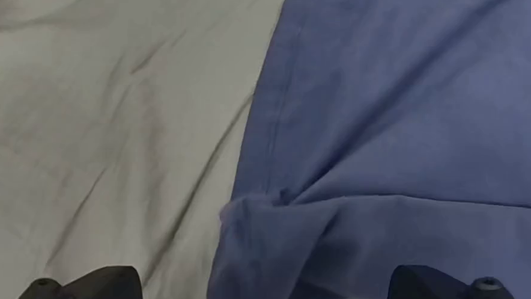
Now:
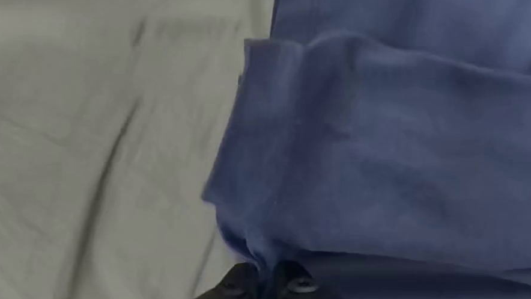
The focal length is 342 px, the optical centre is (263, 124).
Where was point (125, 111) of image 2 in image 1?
[107, 155]
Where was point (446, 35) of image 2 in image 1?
[384, 115]
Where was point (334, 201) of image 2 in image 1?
[262, 246]
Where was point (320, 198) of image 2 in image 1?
[251, 242]
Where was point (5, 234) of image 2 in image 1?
out of view
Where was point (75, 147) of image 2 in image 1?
[63, 177]
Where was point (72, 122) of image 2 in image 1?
[64, 157]
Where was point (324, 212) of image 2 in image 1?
[252, 253]
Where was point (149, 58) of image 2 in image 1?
[132, 115]
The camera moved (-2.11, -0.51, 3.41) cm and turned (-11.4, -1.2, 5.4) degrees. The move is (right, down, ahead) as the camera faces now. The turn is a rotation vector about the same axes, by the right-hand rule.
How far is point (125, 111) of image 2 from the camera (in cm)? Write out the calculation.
Match in image 1: (107, 155)
Lens distortion: too large to triangulate
Depth ≈ 14.9 cm
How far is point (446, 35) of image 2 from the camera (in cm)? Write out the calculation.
Match in image 1: (384, 115)
Lens distortion: too large to triangulate
Depth ≈ 16.2 cm
